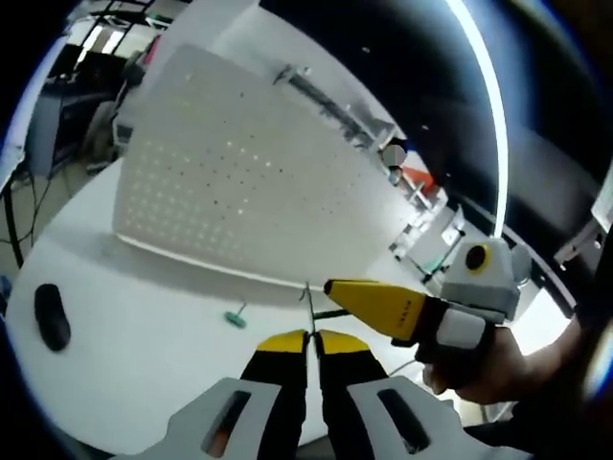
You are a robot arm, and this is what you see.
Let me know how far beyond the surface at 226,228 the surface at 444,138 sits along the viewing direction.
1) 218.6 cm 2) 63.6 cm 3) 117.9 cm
1)

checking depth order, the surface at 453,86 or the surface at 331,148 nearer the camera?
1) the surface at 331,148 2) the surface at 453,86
1)

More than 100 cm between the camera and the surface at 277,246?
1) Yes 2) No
2)

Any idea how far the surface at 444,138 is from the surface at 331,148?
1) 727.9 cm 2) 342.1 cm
2)

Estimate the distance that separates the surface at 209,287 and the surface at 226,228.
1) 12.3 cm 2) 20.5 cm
1)

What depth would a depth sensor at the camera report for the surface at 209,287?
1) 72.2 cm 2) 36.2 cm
2)

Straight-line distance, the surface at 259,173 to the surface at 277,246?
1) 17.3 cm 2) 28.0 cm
1)

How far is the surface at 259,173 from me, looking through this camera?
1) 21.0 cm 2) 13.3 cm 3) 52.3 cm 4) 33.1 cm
4)

